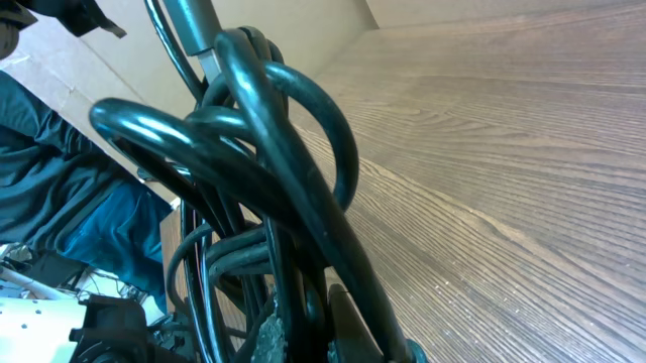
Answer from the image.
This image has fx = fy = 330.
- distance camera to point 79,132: 77.5 cm
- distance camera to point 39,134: 73.8 cm
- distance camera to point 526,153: 37.2 cm
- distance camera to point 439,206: 39.2 cm
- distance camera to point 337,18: 93.5 cm
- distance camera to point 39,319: 29.8 cm
